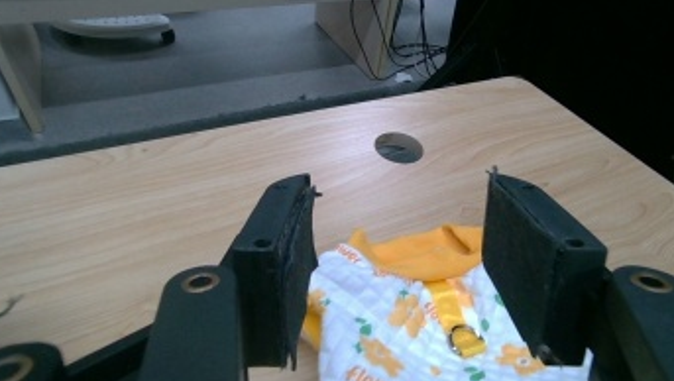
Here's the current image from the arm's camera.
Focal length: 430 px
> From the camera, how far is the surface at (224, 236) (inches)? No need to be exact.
13 in
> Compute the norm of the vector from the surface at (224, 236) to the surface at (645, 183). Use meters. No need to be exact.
0.41 m
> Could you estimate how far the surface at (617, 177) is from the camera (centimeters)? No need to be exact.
42 cm
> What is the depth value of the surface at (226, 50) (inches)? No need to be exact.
65 in
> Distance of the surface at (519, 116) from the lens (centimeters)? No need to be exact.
49 cm
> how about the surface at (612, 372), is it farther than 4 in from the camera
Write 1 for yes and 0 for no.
0
